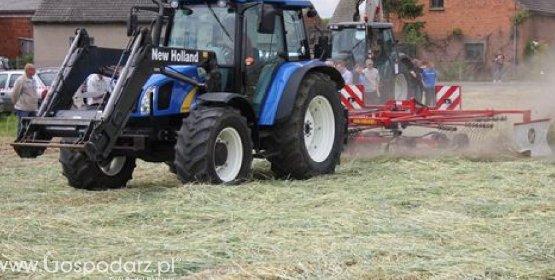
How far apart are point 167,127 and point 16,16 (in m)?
49.1

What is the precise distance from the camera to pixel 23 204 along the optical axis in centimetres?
877

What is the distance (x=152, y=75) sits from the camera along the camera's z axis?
972cm

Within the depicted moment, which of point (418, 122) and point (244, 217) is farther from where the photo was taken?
point (418, 122)

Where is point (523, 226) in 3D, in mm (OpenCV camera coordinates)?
(1965, 688, 7371)

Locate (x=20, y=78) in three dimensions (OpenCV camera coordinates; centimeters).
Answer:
(-462, -111, 1662)

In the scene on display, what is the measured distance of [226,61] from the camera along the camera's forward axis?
33.9ft

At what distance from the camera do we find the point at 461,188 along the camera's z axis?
31.4ft

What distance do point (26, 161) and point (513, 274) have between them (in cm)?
944

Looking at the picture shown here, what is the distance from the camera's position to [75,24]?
45.6 m

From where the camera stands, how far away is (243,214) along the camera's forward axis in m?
7.99

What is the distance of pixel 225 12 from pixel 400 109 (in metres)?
4.68

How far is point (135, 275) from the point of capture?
585cm

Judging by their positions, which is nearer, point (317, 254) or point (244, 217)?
point (317, 254)

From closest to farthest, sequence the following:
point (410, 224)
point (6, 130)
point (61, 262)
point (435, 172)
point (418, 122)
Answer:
1. point (61, 262)
2. point (410, 224)
3. point (435, 172)
4. point (418, 122)
5. point (6, 130)

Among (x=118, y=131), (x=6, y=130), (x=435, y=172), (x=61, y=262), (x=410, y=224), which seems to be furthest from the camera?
(x=6, y=130)

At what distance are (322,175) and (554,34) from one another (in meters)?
40.5

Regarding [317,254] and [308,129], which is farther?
[308,129]

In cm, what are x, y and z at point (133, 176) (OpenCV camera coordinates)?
(-180, 46, 1156)

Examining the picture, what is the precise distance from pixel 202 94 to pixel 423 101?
412 inches

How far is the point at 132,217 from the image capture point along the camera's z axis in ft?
26.3

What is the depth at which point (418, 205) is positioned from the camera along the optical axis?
854 centimetres

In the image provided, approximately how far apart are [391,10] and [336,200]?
36697 mm
